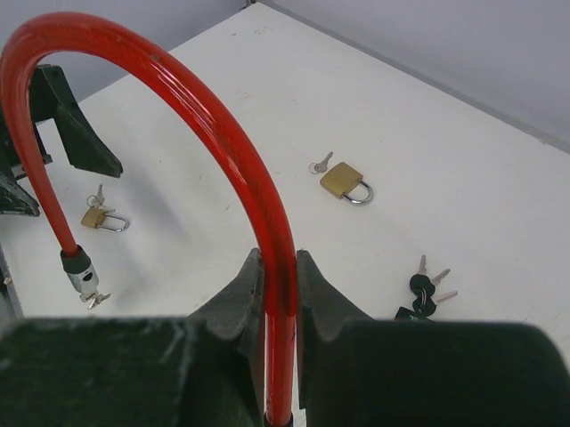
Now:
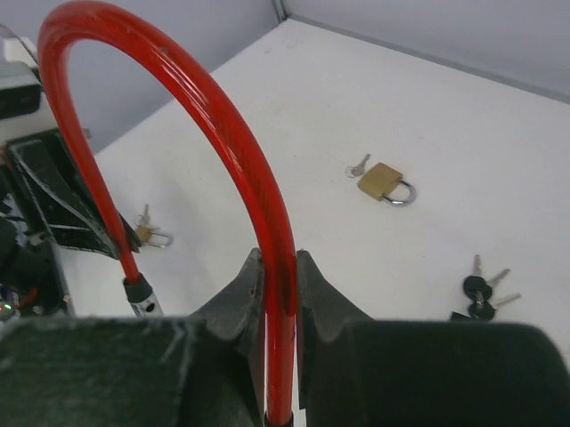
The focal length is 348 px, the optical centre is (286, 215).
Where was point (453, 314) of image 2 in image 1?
[400, 309]
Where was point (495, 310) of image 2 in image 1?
[436, 306]
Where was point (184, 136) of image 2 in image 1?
[143, 114]
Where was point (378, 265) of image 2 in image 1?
[335, 260]
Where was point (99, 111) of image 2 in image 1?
hidden
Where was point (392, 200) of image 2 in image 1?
[351, 199]
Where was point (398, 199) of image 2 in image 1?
[357, 199]
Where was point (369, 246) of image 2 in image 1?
[328, 242]
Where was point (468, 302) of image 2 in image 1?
[413, 298]
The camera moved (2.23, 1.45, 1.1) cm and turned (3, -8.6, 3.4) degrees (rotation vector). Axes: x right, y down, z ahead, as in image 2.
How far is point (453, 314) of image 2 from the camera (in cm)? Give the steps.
Match in image 1: (400, 309)
Lens distortion: small
Without the rotation = (400, 309) rotated by (-3, 8.6, -3.4) degrees = (470, 327)
Parallax in x = 470 − 453 = 17 px
Pixels from centre = 470 − 286 = 184 px
Depth = (focal length × move right − pixels from centre × move ahead) ÷ parallax = (348 × 2.23 − 184 × 1.1) ÷ 17 = (776.04 − 202.4) ÷ 17 = 573.64 ÷ 17 = 33.7 cm
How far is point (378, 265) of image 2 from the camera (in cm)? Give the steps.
Match in image 1: (335, 260)
Lens distortion: small
Without the rotation = (335, 260) rotated by (-3, 8.6, -3.4) degrees = (394, 276)
Parallax in x = 394 − 378 = 16 px
Pixels from centre = 394 − 286 = 108 px
Depth = (focal length × move right − pixels from centre × move ahead) ÷ parallax = (348 × 2.23 − 108 × 1.1) ÷ 16 = (776.04 − 118.8) ÷ 16 = 657.24 ÷ 16 = 41.1 cm
